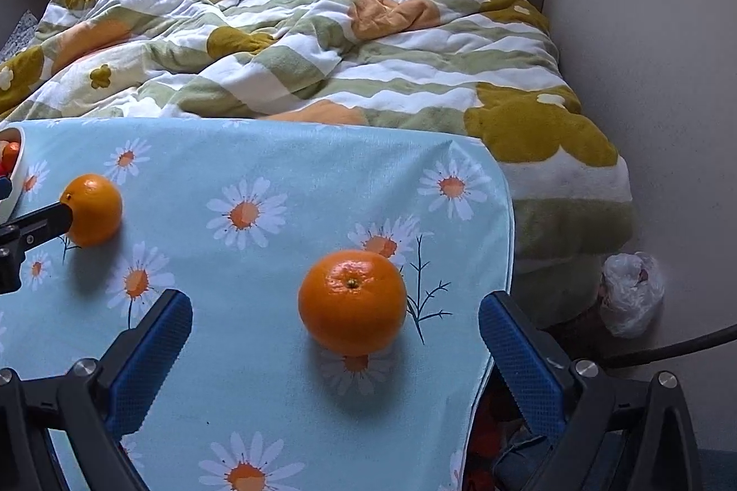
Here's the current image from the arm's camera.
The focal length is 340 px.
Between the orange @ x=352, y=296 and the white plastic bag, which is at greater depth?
The white plastic bag is the farther one.
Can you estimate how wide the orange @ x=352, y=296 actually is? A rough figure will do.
About 6 centimetres.
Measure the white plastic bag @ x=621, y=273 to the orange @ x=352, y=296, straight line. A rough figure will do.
Just about 58 centimetres.
